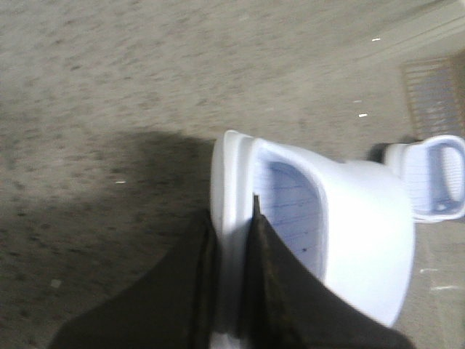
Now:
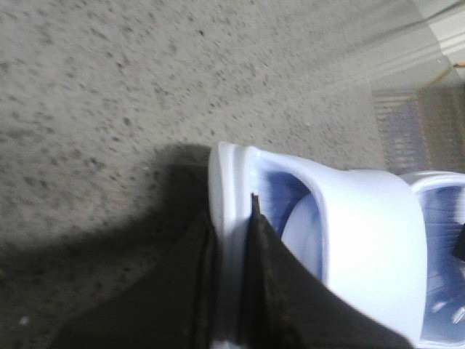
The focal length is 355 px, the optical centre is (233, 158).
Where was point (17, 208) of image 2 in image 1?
hidden
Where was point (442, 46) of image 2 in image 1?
out of view
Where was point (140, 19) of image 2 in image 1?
[231, 120]
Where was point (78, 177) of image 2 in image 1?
hidden
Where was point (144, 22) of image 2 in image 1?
[234, 121]
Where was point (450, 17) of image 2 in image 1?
out of view
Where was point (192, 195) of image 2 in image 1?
hidden
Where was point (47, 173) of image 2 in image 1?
hidden
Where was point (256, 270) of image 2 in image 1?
on the gripper
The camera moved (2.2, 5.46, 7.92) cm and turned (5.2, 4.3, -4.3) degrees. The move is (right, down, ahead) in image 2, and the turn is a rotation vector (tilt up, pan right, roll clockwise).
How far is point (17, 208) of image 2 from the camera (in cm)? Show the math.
Match in image 1: hidden, so can't triangulate
Estimated depth ~ 10.1 cm
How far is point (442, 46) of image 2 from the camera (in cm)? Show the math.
Match in image 1: out of view, so can't triangulate
Estimated depth ~ 97.4 cm
